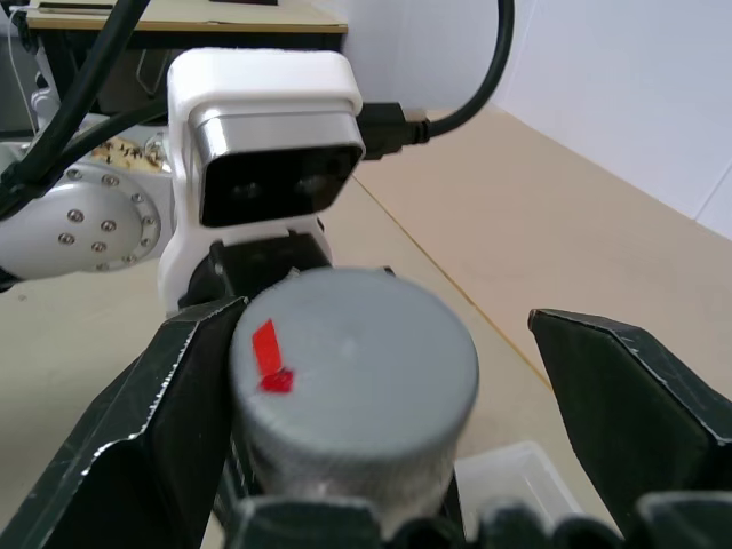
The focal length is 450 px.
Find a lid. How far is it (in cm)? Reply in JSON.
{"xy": [356, 360], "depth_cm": 8.0}
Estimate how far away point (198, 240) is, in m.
0.140
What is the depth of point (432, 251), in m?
0.458
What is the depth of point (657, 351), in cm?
6.9
